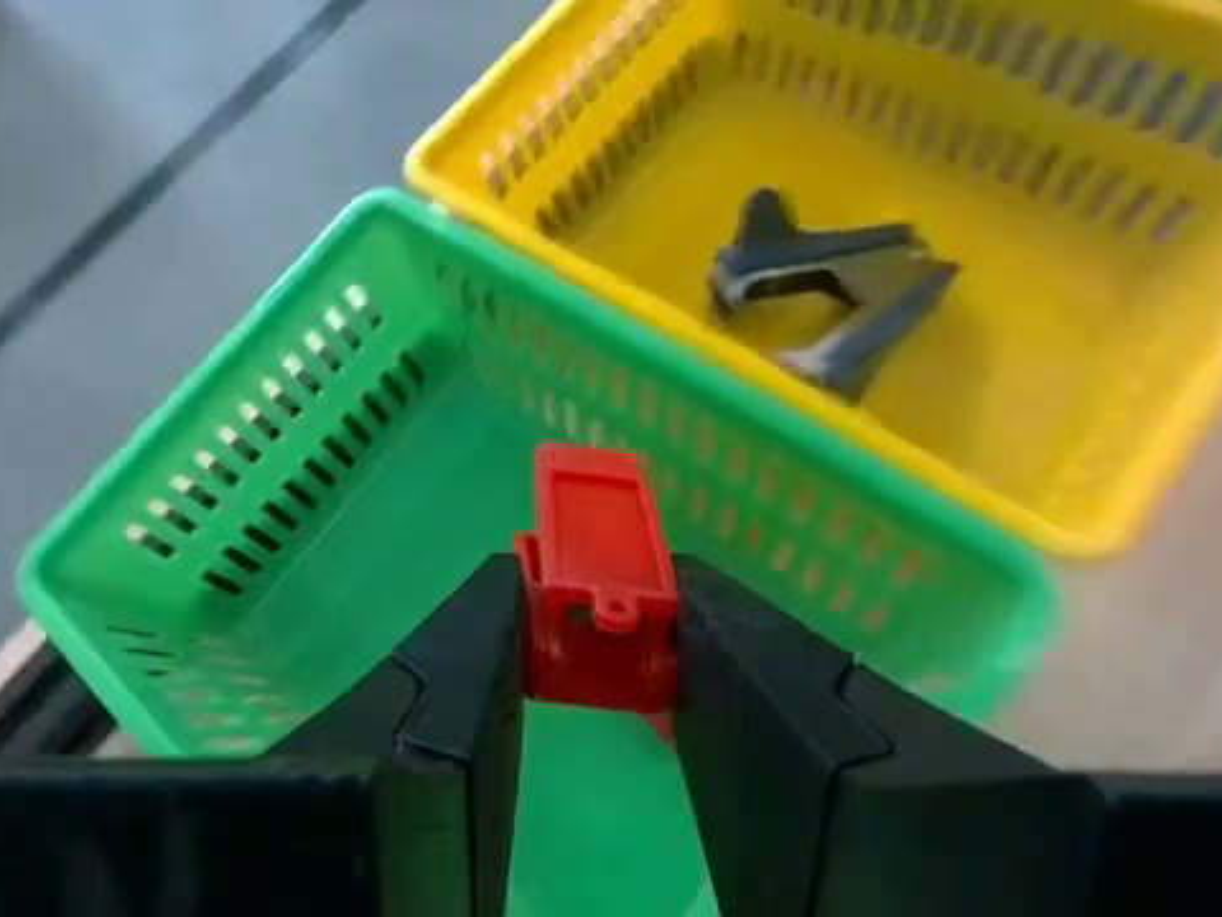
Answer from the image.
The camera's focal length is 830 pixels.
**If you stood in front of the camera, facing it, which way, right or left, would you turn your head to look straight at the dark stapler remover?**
left

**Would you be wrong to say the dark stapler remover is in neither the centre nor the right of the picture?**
yes

